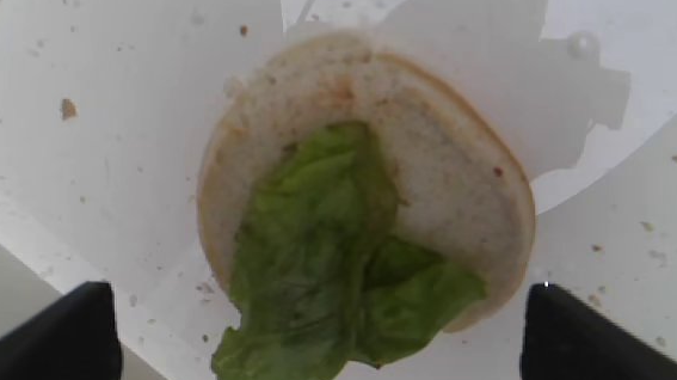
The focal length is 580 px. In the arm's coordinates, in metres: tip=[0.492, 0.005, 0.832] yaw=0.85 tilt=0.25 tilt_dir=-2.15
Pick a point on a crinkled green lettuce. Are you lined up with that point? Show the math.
Crinkled green lettuce: at (317, 258)
Where the gripper would land: (347, 259)
Error right in the picture ≈ -0.007 m
Error up in the picture ≈ -0.001 m
Picture right, in the arm's axes = (cos(yaw), sin(yaw)) = (cos(0.85), sin(0.85)) = (0.660, 0.751)
Picture up, in the arm's axes = (-sin(yaw), cos(yaw)) = (-0.751, 0.660)
Move = error right × picture right + error up × picture up = -0.007 × (0.660, 0.751) + (-0.001) × (-0.751, 0.660) = (-0.004, -0.006) m
New position = tip + move = (0.492, 0.005) + (-0.004, -0.006) = (0.488, -0.001) m
Distance to move = √((-0.004)² + (-0.006)²) = 0.007 m
Lined up (within 0.02 m)? 0.007 < 0.02, so yes
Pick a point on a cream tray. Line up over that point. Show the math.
Cream tray: at (117, 42)
Where the gripper would land: (347, 259)
Error right in the picture ≈ -0.069 m
Error up in the picture ≈ 0.044 m
Picture right, in the arm's axes = (cos(yaw), sin(yaw)) = (cos(0.85), sin(0.85)) = (0.660, 0.751)
Picture up, in the arm's axes = (-sin(yaw), cos(yaw)) = (-0.751, 0.660)
Move = error right × picture right + error up × picture up = -0.069 × (0.660, 0.751) + 0.044 × (-0.751, 0.660) = (-0.079, -0.023) m
New position = tip + move = (0.492, 0.005) + (-0.079, -0.023) = (0.413, -0.018) m
Distance to move = √((-0.079)² + (-0.023)²) = 0.082 m
Lined up to begin with (within 0.02 m)? 0.082 ≥ 0.02, so no
